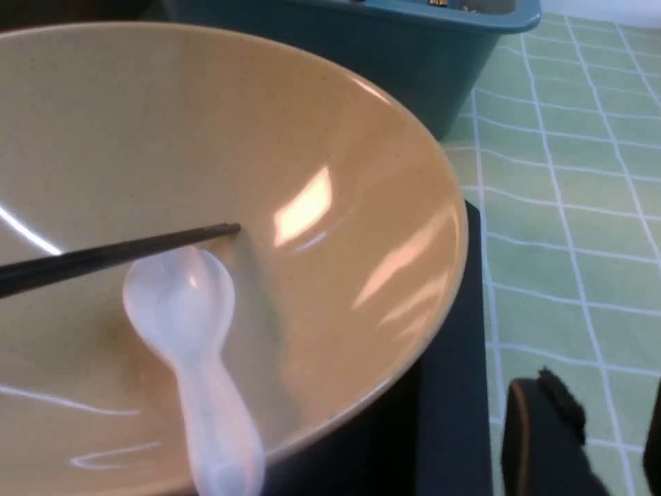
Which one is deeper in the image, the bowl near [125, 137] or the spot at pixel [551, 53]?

The spot at pixel [551, 53].

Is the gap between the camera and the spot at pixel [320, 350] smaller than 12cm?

No.

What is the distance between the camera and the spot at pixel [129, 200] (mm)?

283mm.

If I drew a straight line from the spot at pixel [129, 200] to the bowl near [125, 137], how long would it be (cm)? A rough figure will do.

3cm.

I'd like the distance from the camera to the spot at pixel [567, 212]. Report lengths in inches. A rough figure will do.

14in.

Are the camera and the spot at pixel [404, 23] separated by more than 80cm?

No.

